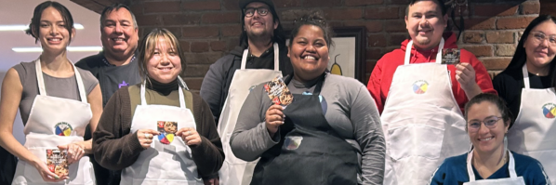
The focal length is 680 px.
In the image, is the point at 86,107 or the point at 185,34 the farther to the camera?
the point at 185,34

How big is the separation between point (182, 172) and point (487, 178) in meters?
1.47

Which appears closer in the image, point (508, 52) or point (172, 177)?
point (172, 177)

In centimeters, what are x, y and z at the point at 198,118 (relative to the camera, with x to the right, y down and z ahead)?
(-41, 13, 350)

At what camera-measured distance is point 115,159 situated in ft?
10.9

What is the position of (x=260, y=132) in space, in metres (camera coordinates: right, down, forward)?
(-0.08, 0.19, 3.23)

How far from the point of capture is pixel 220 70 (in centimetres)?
394

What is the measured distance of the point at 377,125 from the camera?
3.30m

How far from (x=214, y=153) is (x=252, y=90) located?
0.38 m

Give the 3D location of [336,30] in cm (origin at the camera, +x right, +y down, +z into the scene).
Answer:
(39, -42, 455)

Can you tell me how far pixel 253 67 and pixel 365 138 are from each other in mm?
913

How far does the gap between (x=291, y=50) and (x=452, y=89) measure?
909 millimetres

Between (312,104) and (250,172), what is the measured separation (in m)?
0.64

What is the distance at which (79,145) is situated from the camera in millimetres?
3482

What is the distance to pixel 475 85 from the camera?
3.41 meters

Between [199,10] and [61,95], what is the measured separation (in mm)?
1444

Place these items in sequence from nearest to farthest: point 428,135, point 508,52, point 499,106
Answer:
point 499,106, point 428,135, point 508,52

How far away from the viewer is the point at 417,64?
3624mm

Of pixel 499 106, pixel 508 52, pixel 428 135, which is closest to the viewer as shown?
pixel 499 106

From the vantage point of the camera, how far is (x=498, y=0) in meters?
4.38

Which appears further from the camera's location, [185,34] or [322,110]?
[185,34]

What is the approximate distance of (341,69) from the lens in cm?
450

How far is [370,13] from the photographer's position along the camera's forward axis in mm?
4530
